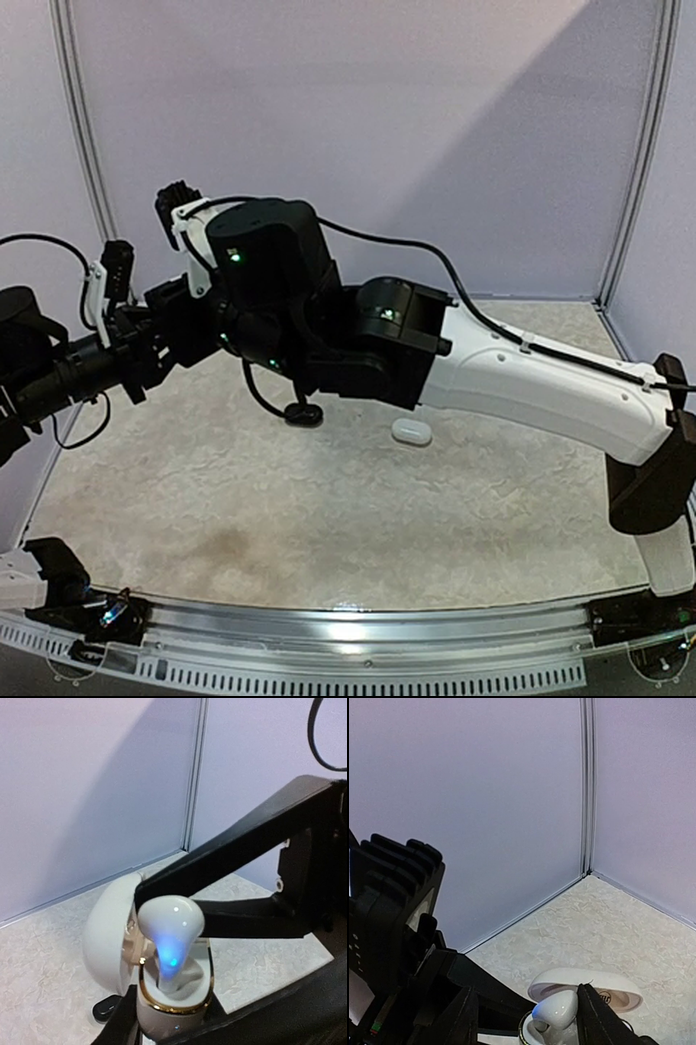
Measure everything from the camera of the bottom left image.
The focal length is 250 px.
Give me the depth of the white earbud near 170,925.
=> 6.1 centimetres.
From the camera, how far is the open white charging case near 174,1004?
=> 5.9 centimetres.
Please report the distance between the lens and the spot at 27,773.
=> 47.3 centimetres.
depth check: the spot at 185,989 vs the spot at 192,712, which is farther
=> The spot at 192,712.
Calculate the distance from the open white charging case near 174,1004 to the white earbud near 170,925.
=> 2.2 centimetres.
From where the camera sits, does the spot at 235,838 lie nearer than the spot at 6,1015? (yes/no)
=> Yes.
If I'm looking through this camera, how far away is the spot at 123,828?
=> 78.5 centimetres.
